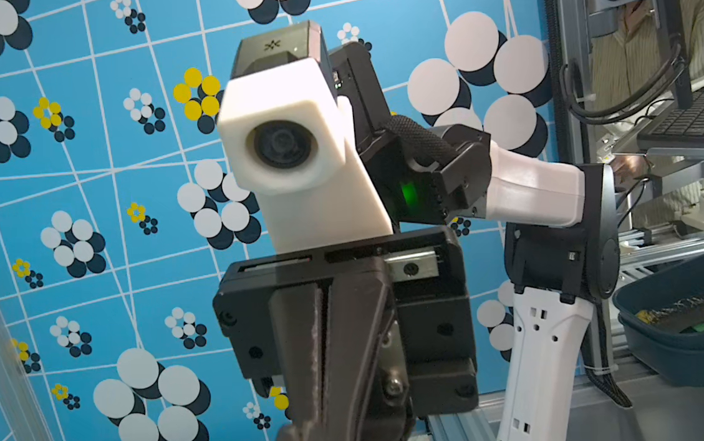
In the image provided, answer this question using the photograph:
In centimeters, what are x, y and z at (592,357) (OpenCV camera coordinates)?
(39.1, 21.3, 77.2)

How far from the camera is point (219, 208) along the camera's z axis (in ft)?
2.242

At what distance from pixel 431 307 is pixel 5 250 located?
796 mm

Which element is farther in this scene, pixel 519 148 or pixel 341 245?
pixel 519 148

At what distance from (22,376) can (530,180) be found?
0.880 meters

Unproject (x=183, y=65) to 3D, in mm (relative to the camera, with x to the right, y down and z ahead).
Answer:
(-265, -227, 614)

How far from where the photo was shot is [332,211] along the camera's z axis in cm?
16.1

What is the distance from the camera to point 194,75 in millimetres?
621

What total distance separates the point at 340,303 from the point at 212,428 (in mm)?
764

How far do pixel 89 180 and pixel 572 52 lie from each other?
771 millimetres

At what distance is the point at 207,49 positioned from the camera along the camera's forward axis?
0.613 meters

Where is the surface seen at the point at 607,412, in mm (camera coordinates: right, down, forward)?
(391, 281, 731)

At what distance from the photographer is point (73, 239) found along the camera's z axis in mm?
662

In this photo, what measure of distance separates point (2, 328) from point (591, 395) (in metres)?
1.025

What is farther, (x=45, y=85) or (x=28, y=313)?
(x=28, y=313)

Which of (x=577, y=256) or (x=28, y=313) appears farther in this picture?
(x=28, y=313)

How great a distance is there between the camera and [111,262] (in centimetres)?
68.1

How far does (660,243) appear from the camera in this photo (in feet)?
3.744

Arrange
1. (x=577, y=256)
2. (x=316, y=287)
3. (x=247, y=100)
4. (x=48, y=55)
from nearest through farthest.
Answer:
(x=247, y=100), (x=316, y=287), (x=577, y=256), (x=48, y=55)

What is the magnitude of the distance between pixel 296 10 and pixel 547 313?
0.499 meters

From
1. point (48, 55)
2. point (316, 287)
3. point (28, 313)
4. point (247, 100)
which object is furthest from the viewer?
point (28, 313)

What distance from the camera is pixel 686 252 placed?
40.52 inches

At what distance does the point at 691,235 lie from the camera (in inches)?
45.04
